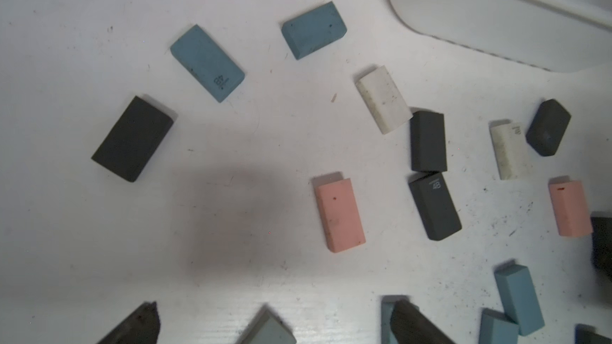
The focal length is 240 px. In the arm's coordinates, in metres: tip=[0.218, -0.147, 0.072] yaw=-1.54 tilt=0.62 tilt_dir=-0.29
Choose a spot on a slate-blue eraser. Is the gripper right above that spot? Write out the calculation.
Slate-blue eraser: pixel (521, 308)
Going straight down, the gripper lands at: (250, 270)
Offset right in the picture ≈ 0.209 m
Offset up in the picture ≈ -0.034 m
Picture right, in the arm's axes = (cos(yaw), sin(yaw)) = (cos(-1.54), sin(-1.54)) = (0.031, -1.000)
Picture up, in the arm's axes = (-sin(yaw), cos(yaw)) = (1.000, 0.031)
Move = offset right × picture right + offset up × picture up = 0.209 × (0.031, -1.000) + (-0.034) × (1.000, 0.031) = (-0.028, -0.210) m
Goal = tip + move = (0.218, -0.147) + (-0.028, -0.210) = (0.190, -0.357) m
Distance to move = √((-0.028)² + (-0.210)²) = 0.212 m
Lined up (within 0.02 m)? 0.212 ≥ 0.02, so no
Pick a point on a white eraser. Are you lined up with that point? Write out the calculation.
White eraser: pixel (380, 92)
Going straight down, the gripper lands at: (250, 270)
Offset right in the picture ≈ 0.095 m
Offset up in the picture ≈ 0.119 m
Picture right, in the arm's axes = (cos(yaw), sin(yaw)) = (cos(-1.54), sin(-1.54)) = (0.031, -1.000)
Picture up, in the arm's axes = (-sin(yaw), cos(yaw)) = (1.000, 0.031)
Move = offset right × picture right + offset up × picture up = 0.095 × (0.031, -1.000) + 0.119 × (1.000, 0.031) = (0.122, -0.091) m
Goal = tip + move = (0.218, -0.147) + (0.122, -0.091) = (0.340, -0.238) m
Distance to move = √(0.122² + (-0.091)²) = 0.152 m
Lined up (within 0.02 m)? 0.152 ≥ 0.02, so no
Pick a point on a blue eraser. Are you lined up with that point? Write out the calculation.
Blue eraser: pixel (194, 50)
Going straight down, the gripper lands at: (250, 270)
Offset right in the picture ≈ -0.040 m
Offset up in the picture ≈ 0.134 m
Picture right, in the arm's axes = (cos(yaw), sin(yaw)) = (cos(-1.54), sin(-1.54)) = (0.031, -1.000)
Picture up, in the arm's axes = (-sin(yaw), cos(yaw)) = (1.000, 0.031)
Move = offset right × picture right + offset up × picture up = -0.040 × (0.031, -1.000) + 0.134 × (1.000, 0.031) = (0.133, 0.044) m
Goal = tip + move = (0.218, -0.147) + (0.133, 0.044) = (0.351, -0.103) m
Distance to move = √(0.133² + 0.044²) = 0.140 m
Lined up (within 0.02 m)? 0.140 ≥ 0.02, so no
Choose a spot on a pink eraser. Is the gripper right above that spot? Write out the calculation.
Pink eraser: pixel (338, 206)
Going straight down, the gripper lands at: (250, 270)
Offset right in the picture ≈ 0.058 m
Offset up in the picture ≈ 0.039 m
Picture right, in the arm's axes = (cos(yaw), sin(yaw)) = (cos(-1.54), sin(-1.54)) = (0.031, -1.000)
Picture up, in the arm's axes = (-sin(yaw), cos(yaw)) = (1.000, 0.031)
Move = offset right × picture right + offset up × picture up = 0.058 × (0.031, -1.000) + 0.039 × (1.000, 0.031) = (0.041, -0.057) m
Goal = tip + move = (0.218, -0.147) + (0.041, -0.057) = (0.259, -0.204) m
Distance to move = √(0.041² + (-0.057)²) = 0.070 m
Lined up (within 0.02 m)? 0.070 ≥ 0.02, so no
